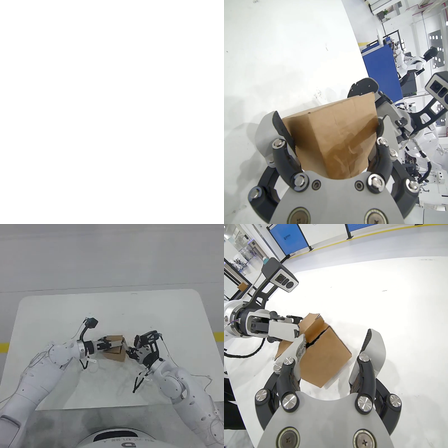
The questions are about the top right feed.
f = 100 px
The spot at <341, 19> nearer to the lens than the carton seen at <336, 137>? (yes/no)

No

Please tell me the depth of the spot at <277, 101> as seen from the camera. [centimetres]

About 13.9 centimetres

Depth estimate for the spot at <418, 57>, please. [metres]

About 1.821 metres

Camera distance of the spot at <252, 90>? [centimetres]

About 11.8 centimetres

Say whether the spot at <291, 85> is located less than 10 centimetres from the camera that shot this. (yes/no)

No

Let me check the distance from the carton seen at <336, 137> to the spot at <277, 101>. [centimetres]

About 10.2 centimetres

